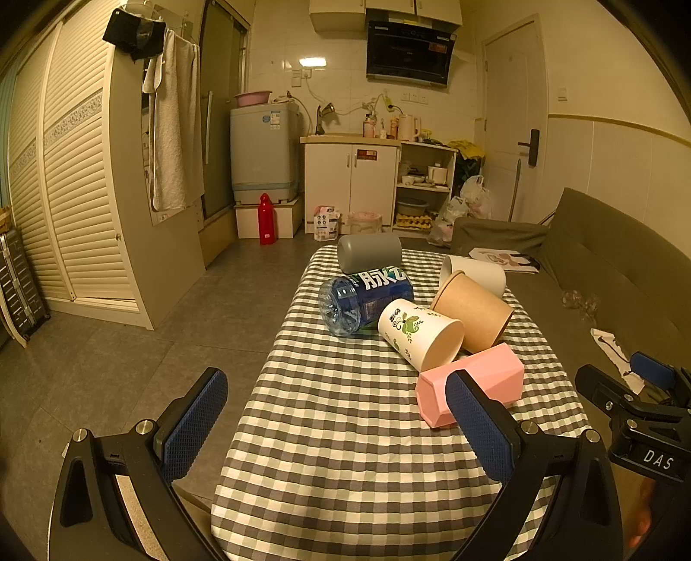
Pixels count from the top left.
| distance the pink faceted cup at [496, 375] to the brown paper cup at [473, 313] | 88 millimetres |
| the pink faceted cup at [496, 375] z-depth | 197 millimetres |
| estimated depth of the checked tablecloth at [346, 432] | 213 millimetres |
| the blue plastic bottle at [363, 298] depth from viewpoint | 300 millimetres |
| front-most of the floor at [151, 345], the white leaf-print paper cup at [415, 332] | the white leaf-print paper cup |
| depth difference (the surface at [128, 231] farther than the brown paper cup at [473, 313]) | 557 millimetres |
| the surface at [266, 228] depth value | 1887 millimetres |
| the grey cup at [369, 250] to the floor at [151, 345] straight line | 1047 millimetres |
